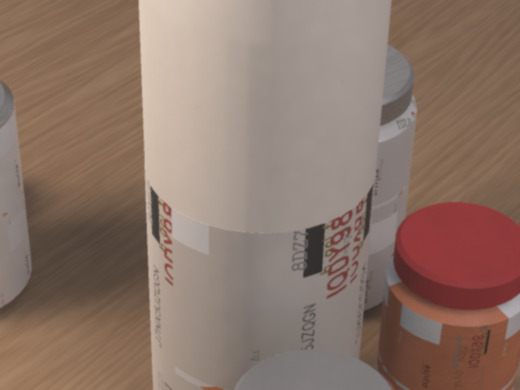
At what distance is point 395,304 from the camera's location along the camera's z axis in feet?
1.794

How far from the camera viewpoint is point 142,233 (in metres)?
0.715

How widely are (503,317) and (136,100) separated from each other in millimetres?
354

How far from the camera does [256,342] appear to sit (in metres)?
0.499

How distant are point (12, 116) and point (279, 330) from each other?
0.194 meters

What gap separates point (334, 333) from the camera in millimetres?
511

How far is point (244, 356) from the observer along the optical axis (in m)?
0.503

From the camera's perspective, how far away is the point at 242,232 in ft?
1.534

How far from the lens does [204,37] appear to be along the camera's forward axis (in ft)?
1.395

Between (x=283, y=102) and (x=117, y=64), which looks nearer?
(x=283, y=102)

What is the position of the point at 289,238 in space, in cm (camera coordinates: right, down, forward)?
(1.1, 1.6, 47.0)

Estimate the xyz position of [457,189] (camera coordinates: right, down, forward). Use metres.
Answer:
(0.113, -0.003, 0.753)

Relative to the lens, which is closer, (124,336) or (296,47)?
(296,47)

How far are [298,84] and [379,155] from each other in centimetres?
17.8

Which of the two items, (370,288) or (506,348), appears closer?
(506,348)

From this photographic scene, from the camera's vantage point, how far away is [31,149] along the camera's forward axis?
776 mm

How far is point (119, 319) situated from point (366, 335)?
12.3 cm
